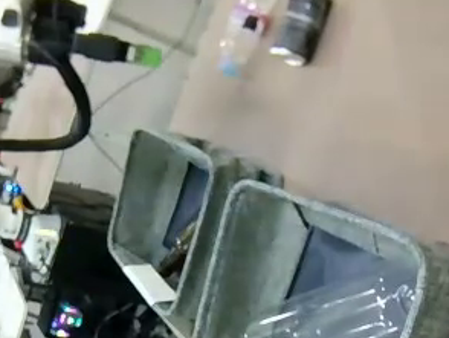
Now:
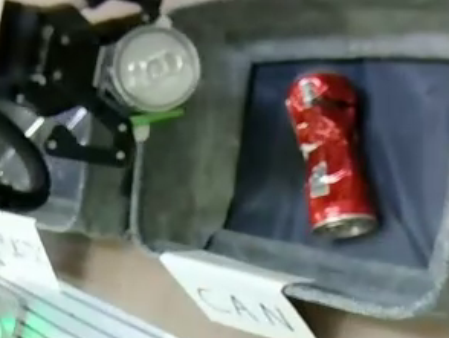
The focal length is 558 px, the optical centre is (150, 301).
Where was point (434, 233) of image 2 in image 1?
out of view
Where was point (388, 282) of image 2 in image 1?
out of view
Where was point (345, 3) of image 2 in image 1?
out of view
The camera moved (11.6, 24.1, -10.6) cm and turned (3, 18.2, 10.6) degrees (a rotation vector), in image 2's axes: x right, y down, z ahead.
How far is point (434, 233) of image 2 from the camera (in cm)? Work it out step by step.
Match in image 1: out of view, so can't triangulate
Estimated depth ≈ 37.6 cm
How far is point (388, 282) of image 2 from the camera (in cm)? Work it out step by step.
Match in image 1: out of view, so can't triangulate
Estimated depth ≈ 39.6 cm
